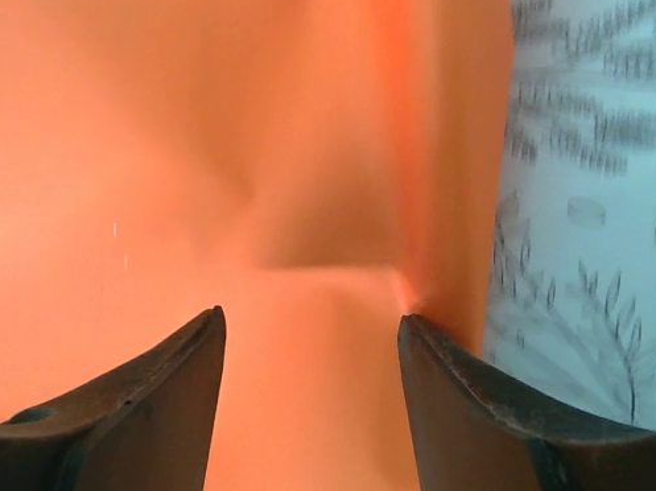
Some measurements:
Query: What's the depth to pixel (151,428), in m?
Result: 0.08 m
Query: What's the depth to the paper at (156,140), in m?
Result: 0.16 m
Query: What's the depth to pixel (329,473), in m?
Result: 0.17 m
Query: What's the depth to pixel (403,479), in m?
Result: 0.17 m
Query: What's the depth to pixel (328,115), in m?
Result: 0.14 m
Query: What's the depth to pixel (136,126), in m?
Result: 0.16 m
